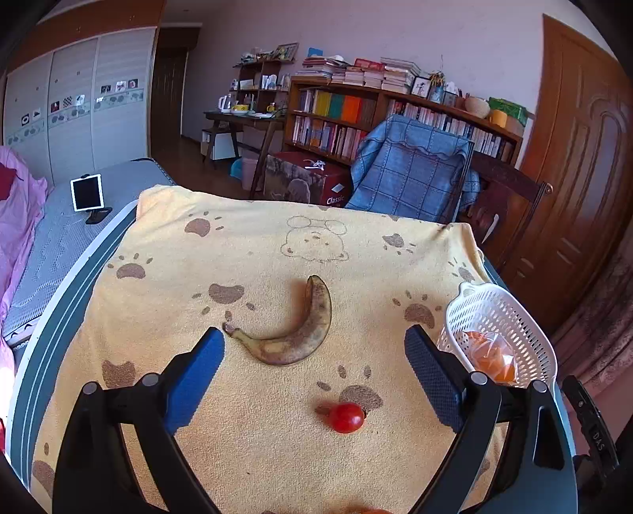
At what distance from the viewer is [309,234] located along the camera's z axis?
1.238 ft

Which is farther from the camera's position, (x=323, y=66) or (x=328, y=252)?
(x=323, y=66)

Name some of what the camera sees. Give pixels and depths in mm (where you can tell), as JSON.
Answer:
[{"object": "blue cover", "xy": [412, 178], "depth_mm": 1073}, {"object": "red cherry tomato", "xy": [347, 418], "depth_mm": 167}, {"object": "stand", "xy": [99, 215]}, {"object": "spotted banana", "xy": [308, 340], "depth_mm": 218}, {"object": "white basket", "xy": [503, 316], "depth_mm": 255}, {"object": "yellow paw-print cloth", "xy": [245, 253], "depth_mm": 327}]

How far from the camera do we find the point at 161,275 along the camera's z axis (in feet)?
0.883

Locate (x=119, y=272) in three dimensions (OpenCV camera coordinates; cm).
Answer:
(-25.6, 1.6, 24.4)

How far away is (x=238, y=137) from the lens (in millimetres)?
2634

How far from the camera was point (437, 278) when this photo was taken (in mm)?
351

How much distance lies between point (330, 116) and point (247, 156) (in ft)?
4.436

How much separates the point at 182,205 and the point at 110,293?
0.208 metres

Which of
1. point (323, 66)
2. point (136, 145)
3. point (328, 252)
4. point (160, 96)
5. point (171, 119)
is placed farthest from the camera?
point (171, 119)

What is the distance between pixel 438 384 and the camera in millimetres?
73

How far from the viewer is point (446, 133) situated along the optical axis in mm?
890

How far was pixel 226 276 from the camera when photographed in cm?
29.1

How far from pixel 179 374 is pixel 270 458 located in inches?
5.68

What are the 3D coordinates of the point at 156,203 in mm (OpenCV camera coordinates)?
(-271, -98, 347)

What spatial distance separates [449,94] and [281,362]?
4.674 feet

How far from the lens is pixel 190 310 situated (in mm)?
237

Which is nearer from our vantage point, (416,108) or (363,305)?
(363,305)
